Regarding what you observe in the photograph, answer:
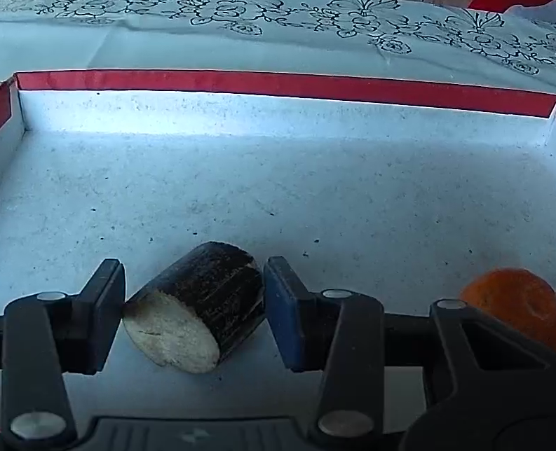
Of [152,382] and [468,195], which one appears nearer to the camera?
[152,382]

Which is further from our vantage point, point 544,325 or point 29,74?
point 29,74

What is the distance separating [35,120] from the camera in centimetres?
24.3

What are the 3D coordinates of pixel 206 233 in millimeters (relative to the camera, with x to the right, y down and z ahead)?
(-29, 3, 212)

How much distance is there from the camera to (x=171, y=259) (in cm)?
19.9

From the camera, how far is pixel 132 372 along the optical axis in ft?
0.525

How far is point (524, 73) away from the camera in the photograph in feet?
1.267

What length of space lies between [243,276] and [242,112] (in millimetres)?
128

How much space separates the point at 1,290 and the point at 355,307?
0.137 metres

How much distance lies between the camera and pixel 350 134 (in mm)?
268

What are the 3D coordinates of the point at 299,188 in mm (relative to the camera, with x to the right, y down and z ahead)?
(10, -17, 238)

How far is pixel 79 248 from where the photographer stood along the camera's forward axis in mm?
196

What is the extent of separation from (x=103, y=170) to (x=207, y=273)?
0.368 ft

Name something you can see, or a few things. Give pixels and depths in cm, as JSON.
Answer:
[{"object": "red-rimmed tray", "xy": [270, 84], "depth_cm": 25.4}]

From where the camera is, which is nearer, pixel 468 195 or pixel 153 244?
pixel 153 244

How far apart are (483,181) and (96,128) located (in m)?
0.200

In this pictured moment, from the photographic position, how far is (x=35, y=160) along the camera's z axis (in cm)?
23.1

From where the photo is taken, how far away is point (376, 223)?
225 mm
